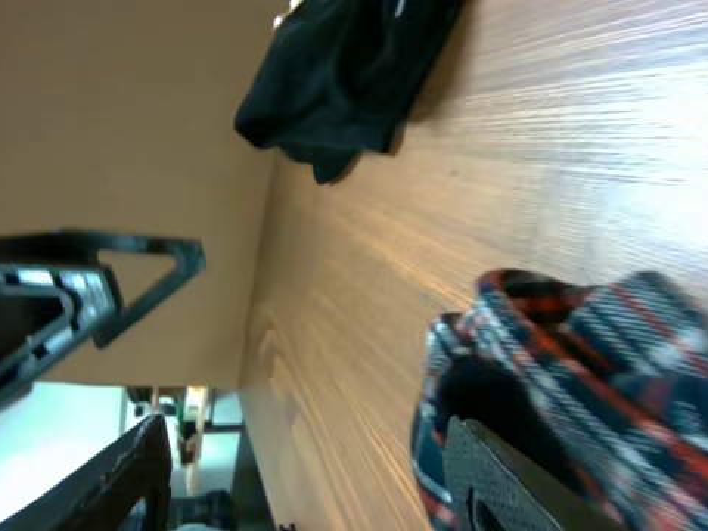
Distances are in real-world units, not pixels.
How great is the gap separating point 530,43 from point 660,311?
205 millimetres

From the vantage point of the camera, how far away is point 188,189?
2.595ft

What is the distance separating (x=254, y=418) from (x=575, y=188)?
0.677 meters

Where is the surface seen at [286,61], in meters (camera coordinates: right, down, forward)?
(-0.066, -0.199, 0.461)

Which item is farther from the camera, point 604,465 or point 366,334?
point 366,334

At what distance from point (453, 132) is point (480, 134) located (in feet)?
0.103

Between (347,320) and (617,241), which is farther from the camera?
(347,320)

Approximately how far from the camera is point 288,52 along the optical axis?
0.458 m

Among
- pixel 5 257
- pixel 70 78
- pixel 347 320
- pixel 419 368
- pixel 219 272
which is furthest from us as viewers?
pixel 219 272

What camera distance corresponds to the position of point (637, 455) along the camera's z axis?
111 mm

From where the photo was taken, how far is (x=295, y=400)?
598 millimetres

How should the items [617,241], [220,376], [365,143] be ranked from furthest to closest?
1. [220,376]
2. [365,143]
3. [617,241]

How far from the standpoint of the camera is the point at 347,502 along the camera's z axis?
0.442 m

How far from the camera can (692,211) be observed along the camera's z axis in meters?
0.194

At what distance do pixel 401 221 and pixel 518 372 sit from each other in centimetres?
26.1

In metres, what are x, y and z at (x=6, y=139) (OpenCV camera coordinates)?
(-0.529, -0.192, 0.685)

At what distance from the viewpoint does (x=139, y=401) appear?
2166mm

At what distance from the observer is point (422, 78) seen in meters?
0.380

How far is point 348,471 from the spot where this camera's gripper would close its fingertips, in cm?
38.4

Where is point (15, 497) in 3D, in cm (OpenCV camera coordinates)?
(-169.5, 116.6, 225.8)

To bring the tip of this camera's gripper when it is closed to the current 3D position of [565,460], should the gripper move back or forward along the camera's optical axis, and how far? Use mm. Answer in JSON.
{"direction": "forward", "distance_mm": 34}

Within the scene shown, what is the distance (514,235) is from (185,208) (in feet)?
2.121

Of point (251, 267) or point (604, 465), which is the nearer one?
point (604, 465)

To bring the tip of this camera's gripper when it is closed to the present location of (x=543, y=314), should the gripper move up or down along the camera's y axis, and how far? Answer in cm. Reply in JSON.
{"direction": "up", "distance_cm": 1.9}

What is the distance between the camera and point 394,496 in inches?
14.53

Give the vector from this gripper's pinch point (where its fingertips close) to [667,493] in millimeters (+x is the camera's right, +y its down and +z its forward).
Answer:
(72, 13, 9)

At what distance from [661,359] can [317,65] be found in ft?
1.228
